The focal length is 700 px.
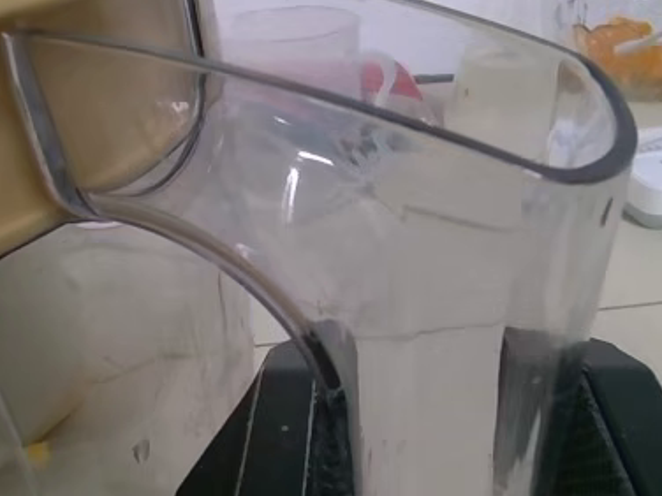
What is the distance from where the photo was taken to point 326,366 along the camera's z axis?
78mm

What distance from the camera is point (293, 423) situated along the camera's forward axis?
6.9cm

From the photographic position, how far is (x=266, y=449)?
66mm

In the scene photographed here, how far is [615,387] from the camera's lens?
0.238 feet

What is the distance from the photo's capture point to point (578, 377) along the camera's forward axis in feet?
0.245

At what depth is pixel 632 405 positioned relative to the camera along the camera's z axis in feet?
0.231

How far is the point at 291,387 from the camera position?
0.073m

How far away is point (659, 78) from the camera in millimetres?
541
